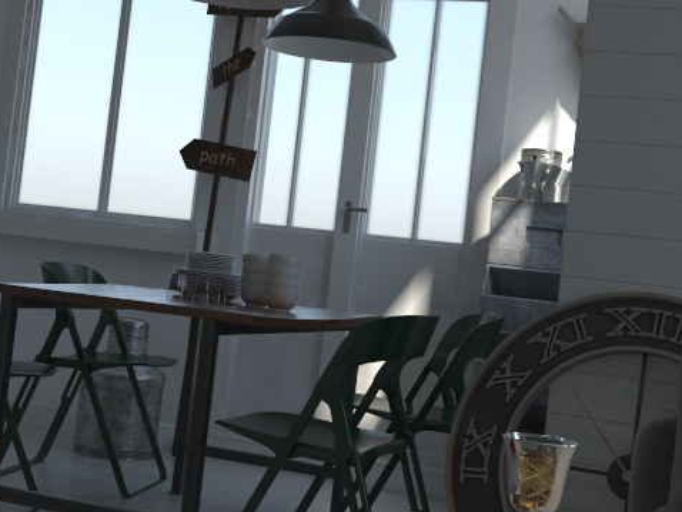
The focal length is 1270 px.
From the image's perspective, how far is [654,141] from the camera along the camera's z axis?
13.3 feet

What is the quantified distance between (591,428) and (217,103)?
3.67 meters

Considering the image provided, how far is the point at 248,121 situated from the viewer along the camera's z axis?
23.2 ft

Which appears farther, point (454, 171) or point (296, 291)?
point (454, 171)

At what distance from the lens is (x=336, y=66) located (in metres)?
6.99

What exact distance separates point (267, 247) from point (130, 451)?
4.44ft

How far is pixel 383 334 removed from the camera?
12.4 feet

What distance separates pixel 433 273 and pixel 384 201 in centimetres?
48

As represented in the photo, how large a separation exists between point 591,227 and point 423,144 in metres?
2.75

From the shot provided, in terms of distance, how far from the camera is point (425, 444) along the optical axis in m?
6.71

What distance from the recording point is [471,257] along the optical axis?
6.62 meters

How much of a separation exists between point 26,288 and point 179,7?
3.42 metres

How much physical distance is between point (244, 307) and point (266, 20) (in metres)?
2.71

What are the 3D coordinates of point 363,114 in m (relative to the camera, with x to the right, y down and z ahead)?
(0.12, -0.77, 6.84)

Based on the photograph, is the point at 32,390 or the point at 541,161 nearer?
the point at 32,390

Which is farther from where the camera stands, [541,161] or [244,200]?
[244,200]

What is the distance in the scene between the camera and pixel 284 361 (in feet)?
22.9

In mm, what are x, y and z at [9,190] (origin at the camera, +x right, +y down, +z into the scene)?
(-2005, -397, 7573)

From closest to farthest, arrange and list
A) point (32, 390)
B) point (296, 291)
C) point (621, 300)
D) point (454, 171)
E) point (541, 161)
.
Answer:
point (621, 300), point (296, 291), point (32, 390), point (541, 161), point (454, 171)

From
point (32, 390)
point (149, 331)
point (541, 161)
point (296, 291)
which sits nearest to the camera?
point (296, 291)

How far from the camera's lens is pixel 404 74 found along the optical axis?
6.86 meters

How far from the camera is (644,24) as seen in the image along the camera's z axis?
161 inches

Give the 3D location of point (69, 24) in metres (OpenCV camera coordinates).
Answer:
(-1.64, -1.40, 7.54)
